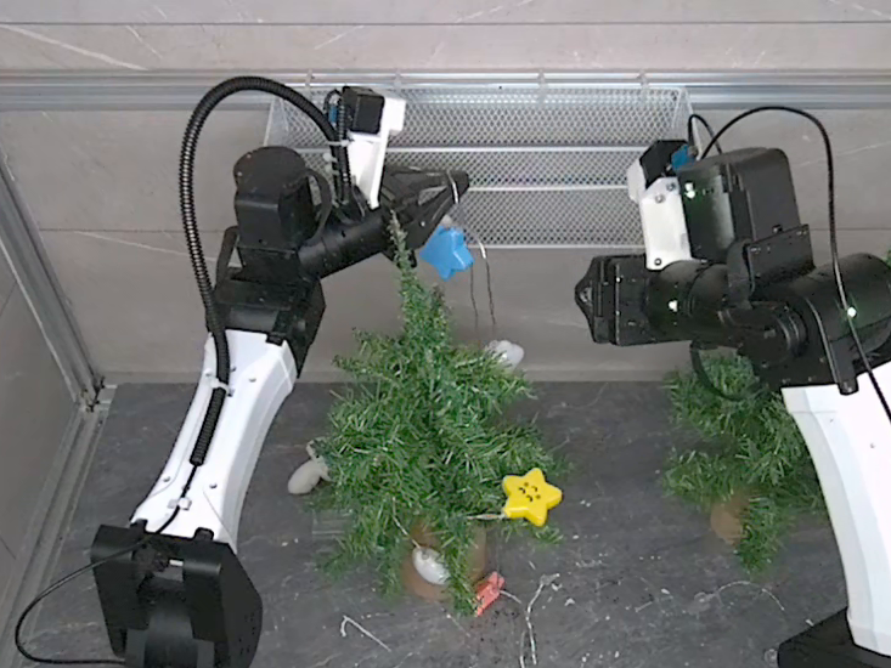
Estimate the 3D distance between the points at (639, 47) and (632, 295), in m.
0.398
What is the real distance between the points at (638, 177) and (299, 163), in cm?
26.2
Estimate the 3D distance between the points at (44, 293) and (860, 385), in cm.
98.4
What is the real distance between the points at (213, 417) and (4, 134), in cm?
60.1
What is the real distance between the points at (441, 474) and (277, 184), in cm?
31.8
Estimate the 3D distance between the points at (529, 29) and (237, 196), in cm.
40.2
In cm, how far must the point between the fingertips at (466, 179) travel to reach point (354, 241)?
13.4
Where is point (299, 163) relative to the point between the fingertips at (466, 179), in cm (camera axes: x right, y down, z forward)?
-13.0, 2.8, -12.8
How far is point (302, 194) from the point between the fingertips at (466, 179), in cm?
18.5
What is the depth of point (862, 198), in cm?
105.1
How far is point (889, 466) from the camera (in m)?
0.524
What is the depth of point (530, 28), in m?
0.894
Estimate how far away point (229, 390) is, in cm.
65.5
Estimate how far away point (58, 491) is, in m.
1.176
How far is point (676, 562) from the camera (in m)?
1.046
